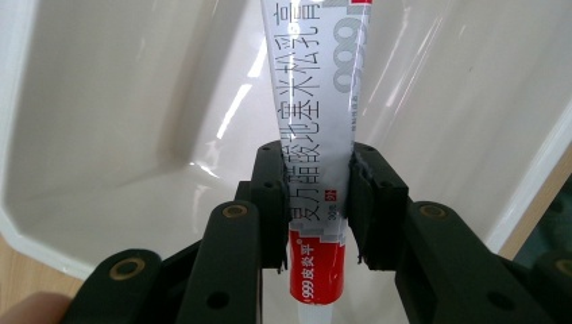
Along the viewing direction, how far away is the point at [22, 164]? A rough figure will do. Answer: 11 centimeters
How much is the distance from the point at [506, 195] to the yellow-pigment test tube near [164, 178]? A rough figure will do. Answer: not in frame
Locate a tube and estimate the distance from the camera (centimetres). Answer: [313, 135], 9 centimeters
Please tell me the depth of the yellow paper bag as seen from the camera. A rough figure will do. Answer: yellow paper bag not visible
